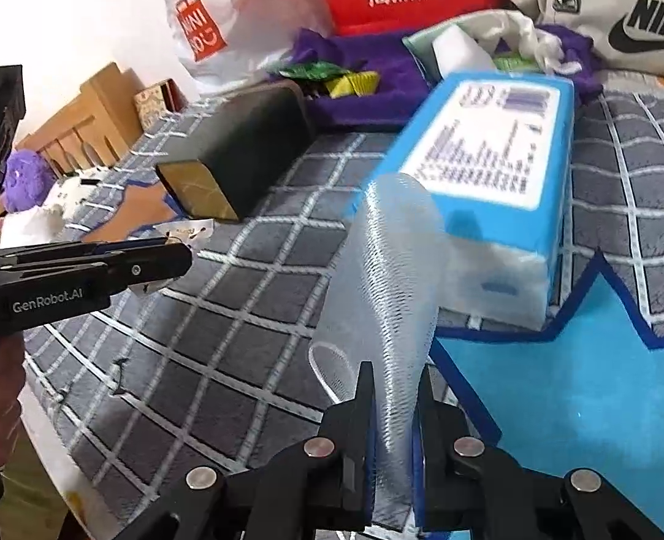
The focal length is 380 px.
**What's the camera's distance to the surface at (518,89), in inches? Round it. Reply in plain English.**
The depth of the surface at (518,89) is 7 in.

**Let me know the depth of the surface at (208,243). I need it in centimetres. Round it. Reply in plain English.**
From the viewpoint of this photo, the surface at (208,243) is 28 cm away.

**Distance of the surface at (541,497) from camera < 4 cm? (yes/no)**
No

